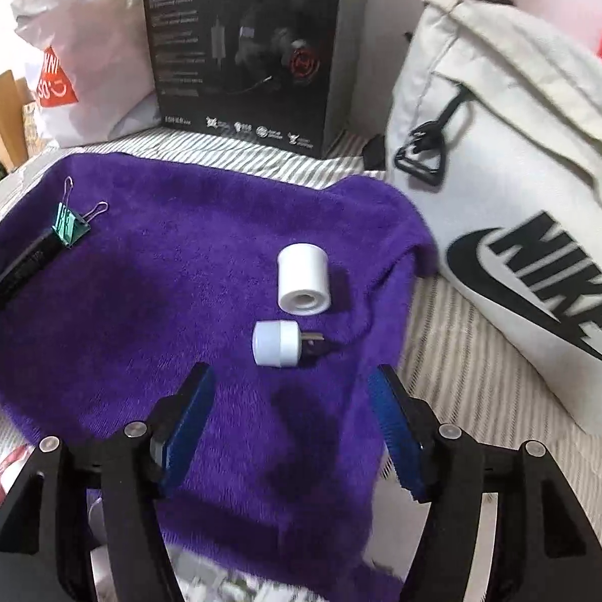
- Not the length, the width: how wide is the white cylinder @ column 302, row 263?
- approximately 27 mm
- Along its longest axis, how long is the white cylinder @ column 302, row 263?
- approximately 41 mm
- How far from the white cylinder @ column 302, row 263 is the grey Nike bag @ column 554, row 204?
- approximately 145 mm
- So how far away from us is the white cylinder @ column 302, row 263 in this picture?
- approximately 170 mm
